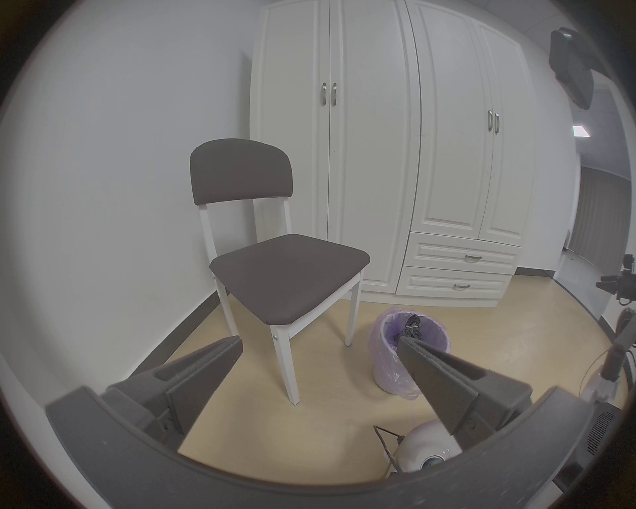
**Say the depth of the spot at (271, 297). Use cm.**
About 32.4 centimetres.

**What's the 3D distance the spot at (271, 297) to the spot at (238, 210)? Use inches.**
My estimate is 35.4 inches.

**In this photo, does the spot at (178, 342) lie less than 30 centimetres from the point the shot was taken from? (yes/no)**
no

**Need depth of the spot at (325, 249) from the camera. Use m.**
Roughly 0.556 metres.

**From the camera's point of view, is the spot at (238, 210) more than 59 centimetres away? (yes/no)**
yes

